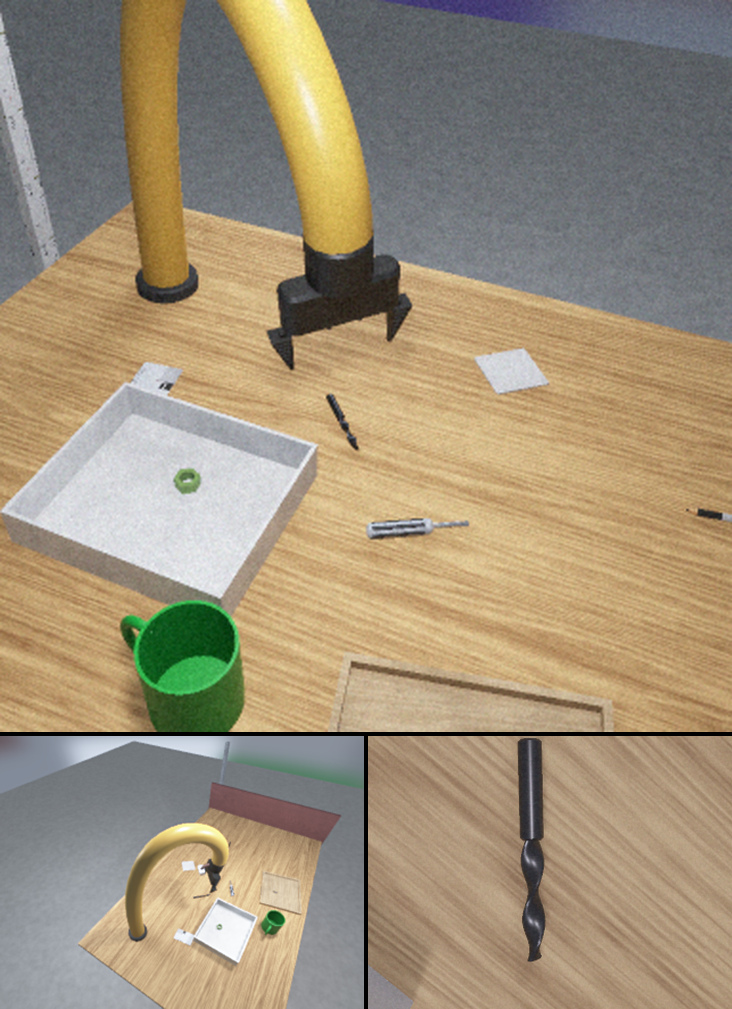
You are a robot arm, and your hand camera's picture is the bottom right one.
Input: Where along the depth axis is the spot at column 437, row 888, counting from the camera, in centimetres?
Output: Roughly 21.9 cm.
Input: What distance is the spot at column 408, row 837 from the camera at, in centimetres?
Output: I'd estimate 21.5 cm.
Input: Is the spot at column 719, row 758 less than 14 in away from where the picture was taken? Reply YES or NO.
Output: YES.
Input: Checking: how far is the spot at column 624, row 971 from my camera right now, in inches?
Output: It's 9.1 in away.
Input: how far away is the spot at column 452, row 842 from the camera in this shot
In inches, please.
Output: Depth: 8.5 in.
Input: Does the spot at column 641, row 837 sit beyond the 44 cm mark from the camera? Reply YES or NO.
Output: NO.
